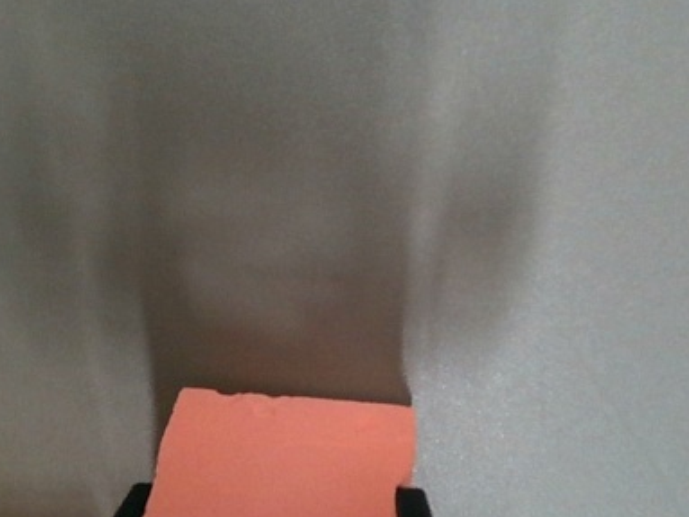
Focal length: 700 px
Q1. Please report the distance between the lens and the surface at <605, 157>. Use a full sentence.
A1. As far as I can tell, the surface at <605, 157> is 16.6 centimetres from the camera.

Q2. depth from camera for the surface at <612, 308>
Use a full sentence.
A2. The surface at <612, 308> has a depth from the camera of 17.6 centimetres.

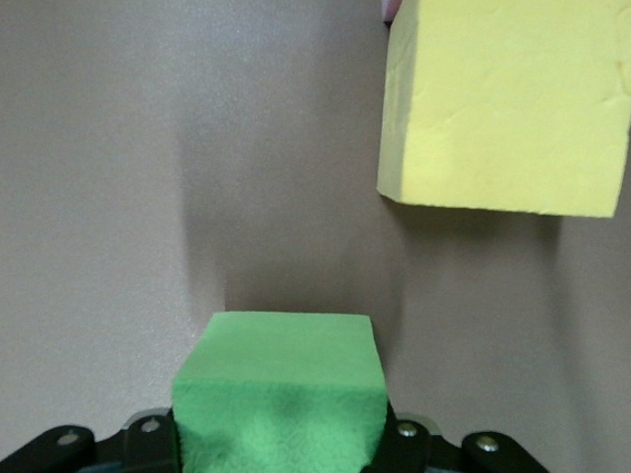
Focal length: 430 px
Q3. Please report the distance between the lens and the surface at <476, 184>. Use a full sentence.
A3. As far as I can tell, the surface at <476, 184> is 11.3 centimetres from the camera.

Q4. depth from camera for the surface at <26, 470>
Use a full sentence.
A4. The surface at <26, 470> has a depth from the camera of 9.5 centimetres.

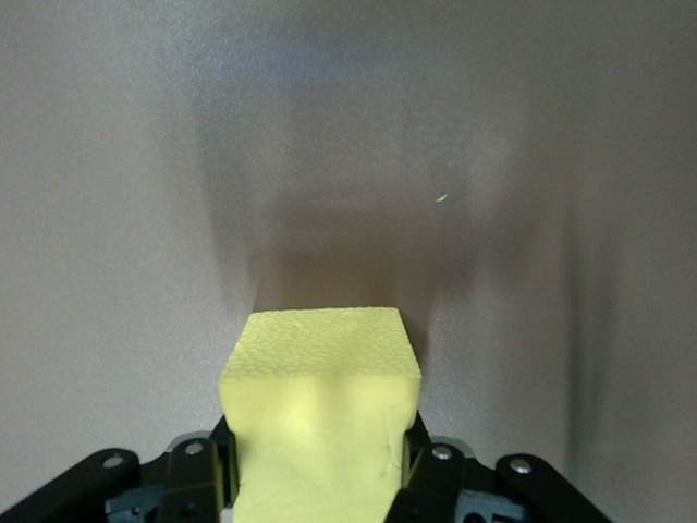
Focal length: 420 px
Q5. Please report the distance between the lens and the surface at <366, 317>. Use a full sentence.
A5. As far as I can tell, the surface at <366, 317> is 16.1 centimetres from the camera.

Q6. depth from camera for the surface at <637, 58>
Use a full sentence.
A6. The surface at <637, 58> has a depth from the camera of 15.3 centimetres.

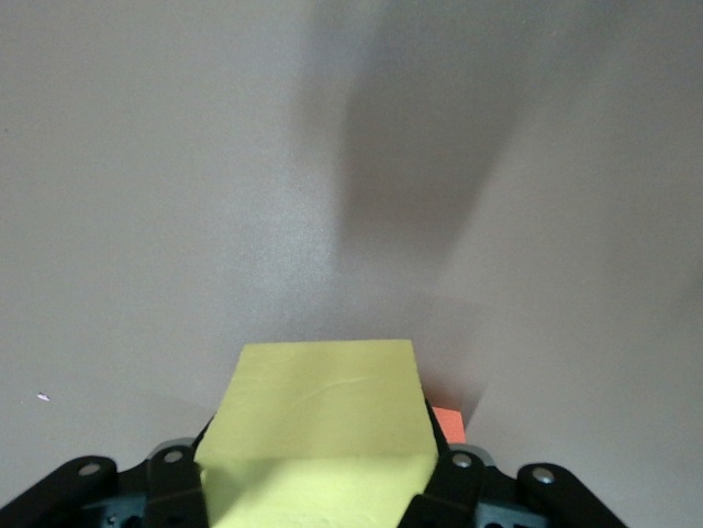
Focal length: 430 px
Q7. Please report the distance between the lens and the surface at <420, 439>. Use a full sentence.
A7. As far as I can tell, the surface at <420, 439> is 11.5 centimetres from the camera.

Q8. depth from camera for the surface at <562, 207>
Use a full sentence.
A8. The surface at <562, 207> has a depth from the camera of 24.4 centimetres.

